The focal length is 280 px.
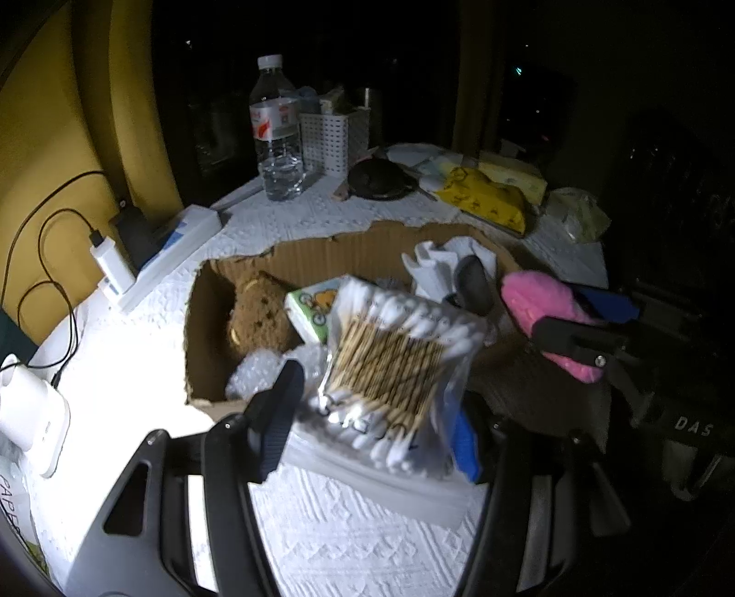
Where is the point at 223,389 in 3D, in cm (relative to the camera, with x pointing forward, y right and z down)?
(18.6, -10.8, 7.0)

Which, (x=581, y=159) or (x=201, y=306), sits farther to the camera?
(x=581, y=159)

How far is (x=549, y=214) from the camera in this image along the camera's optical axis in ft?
1.365

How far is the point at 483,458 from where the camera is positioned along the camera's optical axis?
64 mm

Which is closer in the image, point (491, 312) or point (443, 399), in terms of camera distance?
point (443, 399)

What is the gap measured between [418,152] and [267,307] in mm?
410

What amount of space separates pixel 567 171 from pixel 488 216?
178.8 centimetres

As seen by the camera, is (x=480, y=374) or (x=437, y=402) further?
(x=480, y=374)

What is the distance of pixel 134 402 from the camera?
0.178m

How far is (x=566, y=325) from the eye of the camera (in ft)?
0.342

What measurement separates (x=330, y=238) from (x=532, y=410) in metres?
0.234

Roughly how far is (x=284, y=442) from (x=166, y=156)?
0.375m

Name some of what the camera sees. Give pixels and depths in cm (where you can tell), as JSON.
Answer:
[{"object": "white-covered bench", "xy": [330, 528], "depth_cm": 14.1}, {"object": "water bottle", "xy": [275, 133]}, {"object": "small printed packet", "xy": [312, 307], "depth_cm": 21.0}, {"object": "cardboard box", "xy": [202, 321], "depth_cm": 19.0}]

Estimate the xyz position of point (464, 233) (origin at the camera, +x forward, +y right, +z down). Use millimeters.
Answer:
(264, 99, -63)

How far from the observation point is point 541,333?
0.114m

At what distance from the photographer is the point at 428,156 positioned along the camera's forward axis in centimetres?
44.6

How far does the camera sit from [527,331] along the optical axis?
0.125m

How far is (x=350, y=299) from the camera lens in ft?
0.373
